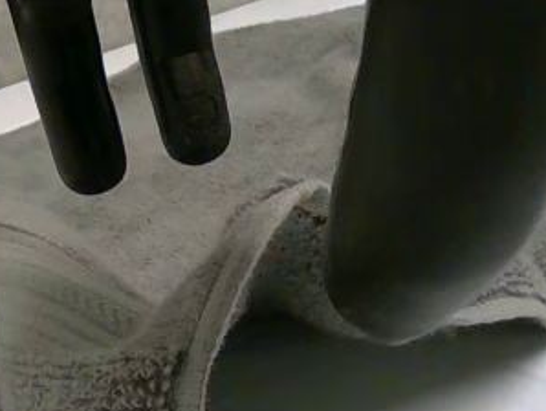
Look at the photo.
1. Looking at this photo, is the spot at pixel (x=356, y=2) or the spot at pixel (x=259, y=406) farther from where the picture was taken?
the spot at pixel (x=356, y=2)
2. Judging from the image, how far is the spot at pixel (x=259, y=406) from the spot at pixel (x=356, y=2) (inches)?
26.2 inches
3. The spot at pixel (x=270, y=406) to the spot at pixel (x=288, y=373), how far (inches)?
0.6 inches
4. What's the depth of the spot at pixel (x=270, y=406) in this frame (inches)?
8.3 inches
5. Estimate depth: the spot at pixel (x=288, y=373). Give it in inches.
8.8 inches
